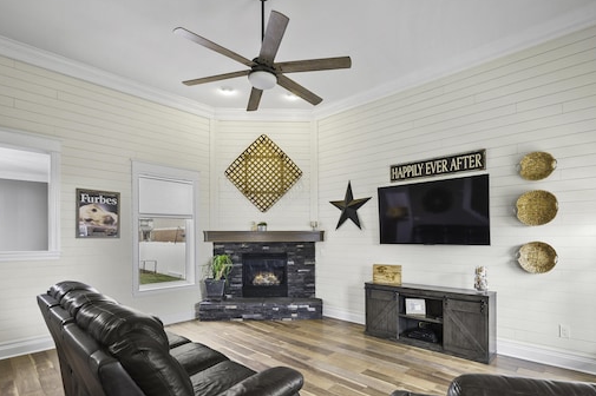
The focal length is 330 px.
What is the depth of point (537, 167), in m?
3.324
